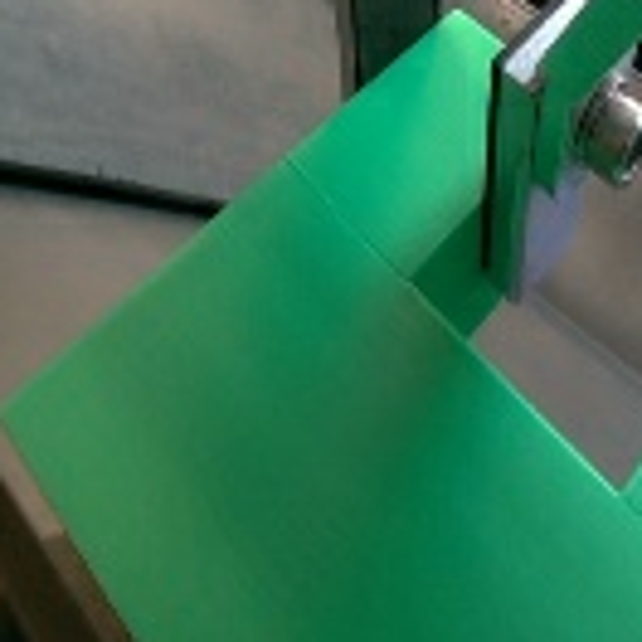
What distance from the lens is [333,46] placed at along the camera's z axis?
18.14 inches

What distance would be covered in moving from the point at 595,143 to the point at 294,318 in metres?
0.051

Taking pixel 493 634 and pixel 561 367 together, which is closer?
pixel 493 634

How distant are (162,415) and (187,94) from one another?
0.853 ft

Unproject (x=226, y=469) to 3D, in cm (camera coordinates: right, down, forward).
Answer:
(-1.3, 1.5, 10.6)

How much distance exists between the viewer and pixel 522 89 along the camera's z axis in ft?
0.345

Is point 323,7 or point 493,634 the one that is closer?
point 493,634

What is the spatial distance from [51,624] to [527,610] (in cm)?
5.6

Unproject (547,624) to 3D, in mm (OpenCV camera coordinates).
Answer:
(28, 28, 91)

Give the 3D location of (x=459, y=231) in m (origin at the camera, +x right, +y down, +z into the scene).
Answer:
(0.023, -0.011, 0.123)

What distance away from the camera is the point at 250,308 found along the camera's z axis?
11.7 cm

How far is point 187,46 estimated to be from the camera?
36.0 centimetres

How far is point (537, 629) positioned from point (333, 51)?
1.307 feet

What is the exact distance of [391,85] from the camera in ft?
0.451

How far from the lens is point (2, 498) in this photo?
0.099 meters

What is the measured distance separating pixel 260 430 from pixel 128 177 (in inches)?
8.88

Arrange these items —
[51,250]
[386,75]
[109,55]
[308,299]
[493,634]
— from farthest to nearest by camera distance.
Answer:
[109,55], [51,250], [386,75], [308,299], [493,634]

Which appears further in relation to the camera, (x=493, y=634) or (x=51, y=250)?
(x=51, y=250)

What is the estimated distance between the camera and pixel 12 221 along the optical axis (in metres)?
0.264

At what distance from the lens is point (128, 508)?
105 mm

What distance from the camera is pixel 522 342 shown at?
446mm

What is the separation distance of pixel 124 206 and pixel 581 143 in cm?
23.5

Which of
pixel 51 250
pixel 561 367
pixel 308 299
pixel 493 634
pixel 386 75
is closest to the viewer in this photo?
pixel 493 634
